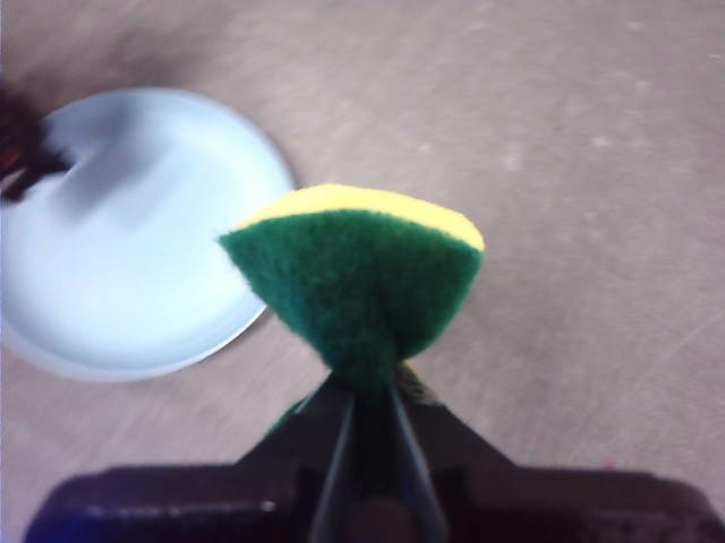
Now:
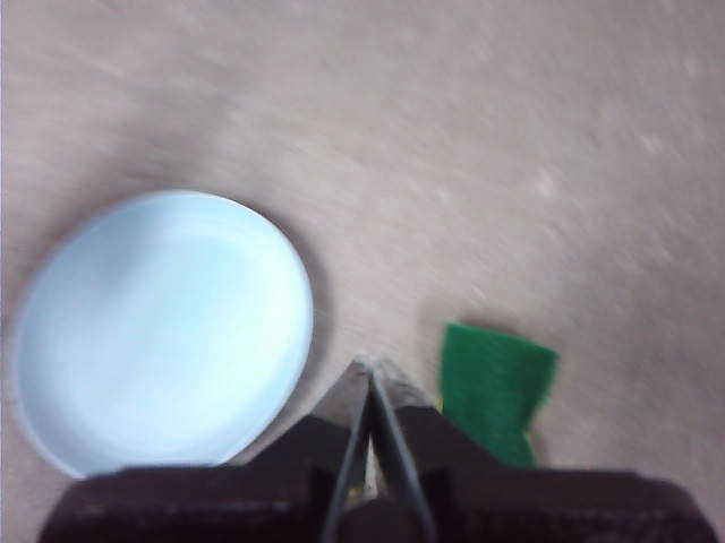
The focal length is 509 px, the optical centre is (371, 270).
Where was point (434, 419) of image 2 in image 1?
on the gripper
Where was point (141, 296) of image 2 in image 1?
[125, 188]
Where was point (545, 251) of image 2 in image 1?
[503, 216]
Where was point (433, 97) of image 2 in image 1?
[427, 58]
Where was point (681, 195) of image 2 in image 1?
[616, 189]
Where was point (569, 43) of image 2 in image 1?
[550, 38]
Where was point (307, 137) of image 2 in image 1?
[306, 68]
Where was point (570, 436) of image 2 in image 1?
[499, 368]
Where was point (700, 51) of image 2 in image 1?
[653, 71]
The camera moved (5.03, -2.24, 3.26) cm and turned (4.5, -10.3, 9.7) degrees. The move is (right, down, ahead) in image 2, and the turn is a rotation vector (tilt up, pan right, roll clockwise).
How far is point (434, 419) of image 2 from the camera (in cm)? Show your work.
In image 1: it moves with the camera, so can't triangulate
Depth: about 9.6 cm
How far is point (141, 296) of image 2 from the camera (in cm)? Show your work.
In image 1: (125, 188)
Lens distortion: small
Without the rotation = (125, 188) rotated by (-4.5, 10.3, -9.7) degrees = (225, 265)
Disparity in x = 225 - 141 = 84 px
Pixels from centre = 225 - 371 = -146 px
Depth = (focal length * move right - pixels from centre * move ahead) / disparity = (509 * 5.03 - (-146) * 3.26) / 84 = (2560.27 - (-475.96)) / 84 = 3036.23 / 84 = 36.1 cm
